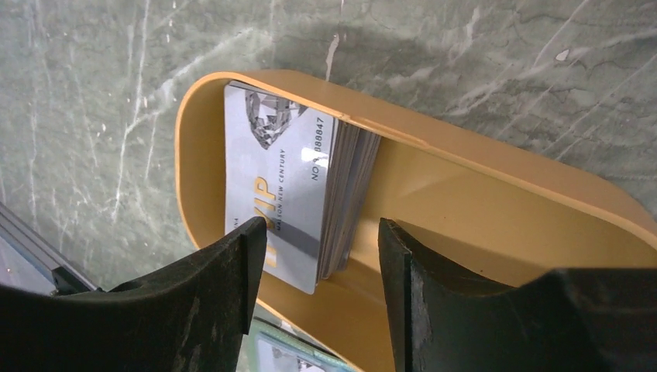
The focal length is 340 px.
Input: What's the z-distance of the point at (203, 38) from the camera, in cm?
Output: Roughly 18 cm.
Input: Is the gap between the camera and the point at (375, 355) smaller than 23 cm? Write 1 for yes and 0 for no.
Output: 1
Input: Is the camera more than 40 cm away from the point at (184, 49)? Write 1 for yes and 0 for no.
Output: 0
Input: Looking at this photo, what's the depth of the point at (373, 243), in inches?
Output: Roughly 6 in.
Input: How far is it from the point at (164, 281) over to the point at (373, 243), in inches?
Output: Roughly 4 in.
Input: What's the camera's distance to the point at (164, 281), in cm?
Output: Roughly 8 cm.
